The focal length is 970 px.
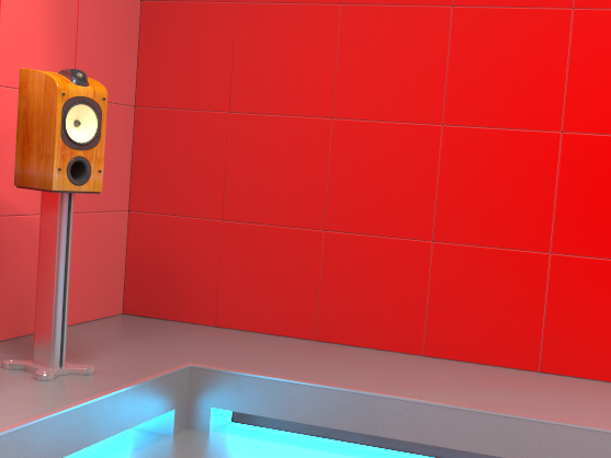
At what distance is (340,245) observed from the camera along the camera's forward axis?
4312 millimetres

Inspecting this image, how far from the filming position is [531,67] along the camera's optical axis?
398 cm

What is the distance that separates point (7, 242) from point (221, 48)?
1.33m

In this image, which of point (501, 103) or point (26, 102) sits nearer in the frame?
point (26, 102)

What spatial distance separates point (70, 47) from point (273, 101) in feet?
2.97

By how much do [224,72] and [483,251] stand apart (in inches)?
56.8

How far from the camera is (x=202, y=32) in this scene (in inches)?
178

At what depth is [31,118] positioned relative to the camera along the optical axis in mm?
3338

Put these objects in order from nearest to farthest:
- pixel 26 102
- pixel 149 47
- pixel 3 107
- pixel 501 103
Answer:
pixel 26 102 < pixel 3 107 < pixel 501 103 < pixel 149 47

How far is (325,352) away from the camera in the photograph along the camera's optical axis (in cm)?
414

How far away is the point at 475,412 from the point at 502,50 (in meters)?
1.56

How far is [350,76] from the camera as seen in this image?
4267 mm

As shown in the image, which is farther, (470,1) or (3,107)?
(470,1)

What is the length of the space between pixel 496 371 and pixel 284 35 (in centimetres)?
175

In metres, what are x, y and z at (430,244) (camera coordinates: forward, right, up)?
(4.17, 0.54, -0.07)

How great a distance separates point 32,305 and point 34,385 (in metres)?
0.88

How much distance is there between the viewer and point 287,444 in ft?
11.9

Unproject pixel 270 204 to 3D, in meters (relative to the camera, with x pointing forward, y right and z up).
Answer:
(4.43, -0.16, 0.11)

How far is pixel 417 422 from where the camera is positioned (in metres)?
3.39

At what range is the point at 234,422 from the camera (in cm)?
387

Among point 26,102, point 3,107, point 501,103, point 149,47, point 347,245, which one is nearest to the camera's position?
point 26,102

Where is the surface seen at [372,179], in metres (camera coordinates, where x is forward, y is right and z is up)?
(4.25, 0.29, 0.22)

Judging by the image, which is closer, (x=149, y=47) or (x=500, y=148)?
(x=500, y=148)
